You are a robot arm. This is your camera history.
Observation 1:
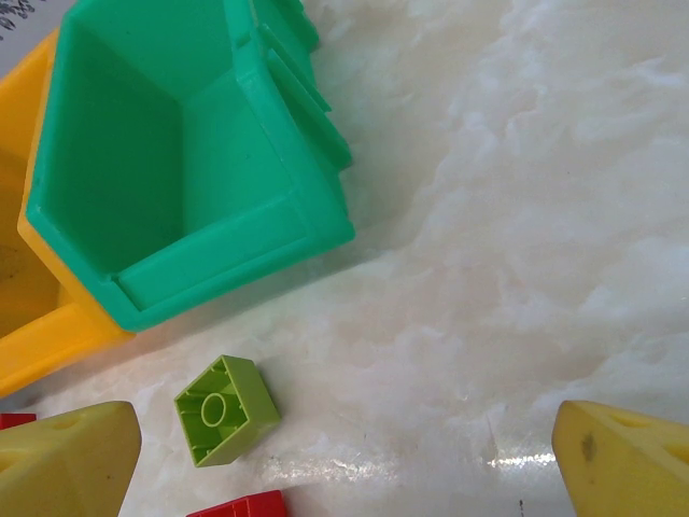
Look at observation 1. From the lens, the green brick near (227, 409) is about 6.6 in away.
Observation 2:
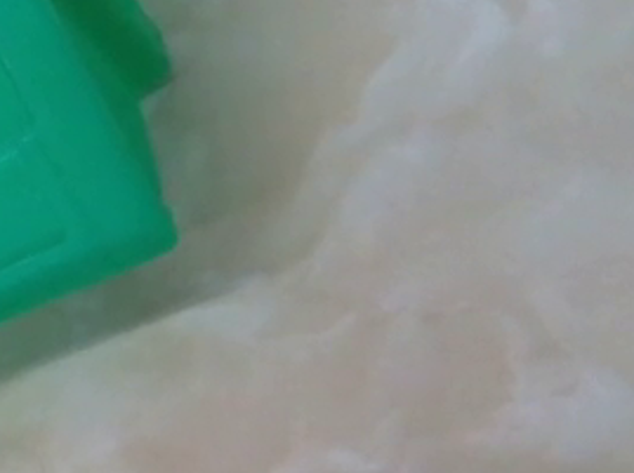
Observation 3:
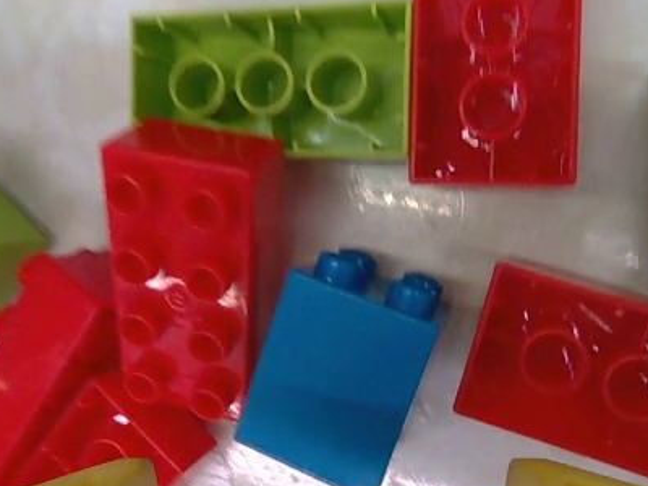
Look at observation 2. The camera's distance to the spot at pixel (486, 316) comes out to 6.1 in.
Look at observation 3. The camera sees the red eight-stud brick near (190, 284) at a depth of 5.1 in.
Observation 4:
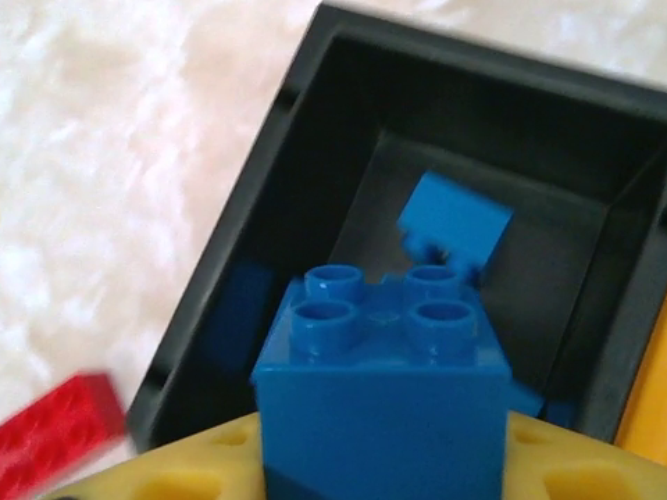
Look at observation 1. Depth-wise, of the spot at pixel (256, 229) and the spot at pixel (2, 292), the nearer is the spot at pixel (256, 229).
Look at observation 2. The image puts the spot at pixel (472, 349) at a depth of 6.0 in.
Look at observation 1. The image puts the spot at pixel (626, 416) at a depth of 3.2 in.
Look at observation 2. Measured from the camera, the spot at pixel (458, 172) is 6.6 in away.
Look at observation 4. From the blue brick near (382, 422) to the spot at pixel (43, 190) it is 10.4 in.
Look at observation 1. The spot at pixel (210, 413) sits 6.8 in from the camera.
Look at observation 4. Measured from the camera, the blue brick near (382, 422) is 2.7 in away.
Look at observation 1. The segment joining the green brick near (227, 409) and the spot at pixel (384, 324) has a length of 2.8 in.
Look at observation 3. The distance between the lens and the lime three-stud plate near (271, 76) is 5.6 in.
